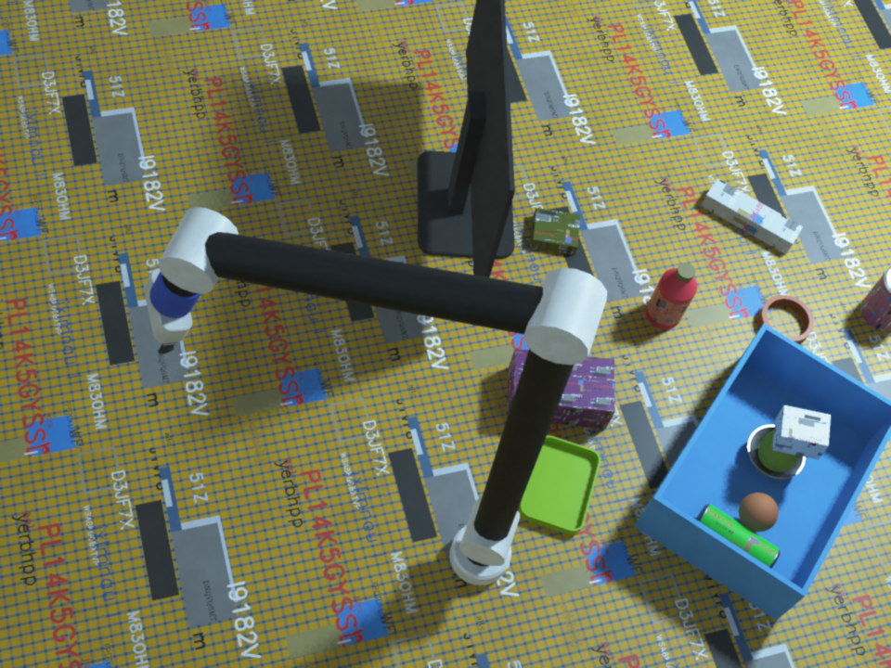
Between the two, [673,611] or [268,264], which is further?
[673,611]

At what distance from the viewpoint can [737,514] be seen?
2.102m

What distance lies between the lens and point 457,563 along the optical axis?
1972 mm

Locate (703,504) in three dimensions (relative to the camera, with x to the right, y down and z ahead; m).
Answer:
(0.415, 0.273, 2.103)

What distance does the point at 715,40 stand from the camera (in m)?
2.598

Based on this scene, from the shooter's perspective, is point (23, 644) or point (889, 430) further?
point (889, 430)

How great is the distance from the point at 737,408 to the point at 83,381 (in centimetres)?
107.1

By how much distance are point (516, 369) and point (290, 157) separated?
585mm

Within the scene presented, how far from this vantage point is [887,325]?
229.1 cm

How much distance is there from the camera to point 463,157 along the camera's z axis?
2.160m

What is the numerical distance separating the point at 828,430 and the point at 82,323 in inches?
47.30

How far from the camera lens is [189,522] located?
1985 mm

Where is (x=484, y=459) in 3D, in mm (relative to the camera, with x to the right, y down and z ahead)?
(63, 201, 2096)

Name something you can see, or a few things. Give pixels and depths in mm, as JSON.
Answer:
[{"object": "ball", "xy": [758, 512], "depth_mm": 2026}, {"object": "box", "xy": [801, 432], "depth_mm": 2043}]

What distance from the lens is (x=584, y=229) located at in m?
2.338

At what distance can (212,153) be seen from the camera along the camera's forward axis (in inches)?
91.22

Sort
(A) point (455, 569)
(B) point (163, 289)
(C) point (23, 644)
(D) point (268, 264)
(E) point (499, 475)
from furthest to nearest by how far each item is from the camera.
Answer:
1. (A) point (455, 569)
2. (C) point (23, 644)
3. (E) point (499, 475)
4. (B) point (163, 289)
5. (D) point (268, 264)

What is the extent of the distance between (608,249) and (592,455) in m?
0.407
